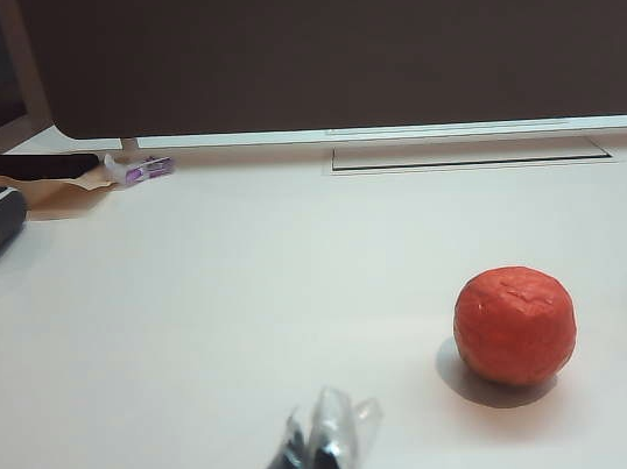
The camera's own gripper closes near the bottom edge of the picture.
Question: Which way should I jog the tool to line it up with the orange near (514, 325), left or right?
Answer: Right.

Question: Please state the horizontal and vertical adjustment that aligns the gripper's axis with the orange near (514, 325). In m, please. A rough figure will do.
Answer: 0.10 meters right, then 0.11 meters down.

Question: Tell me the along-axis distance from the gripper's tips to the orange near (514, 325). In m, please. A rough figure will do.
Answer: 0.17 meters.

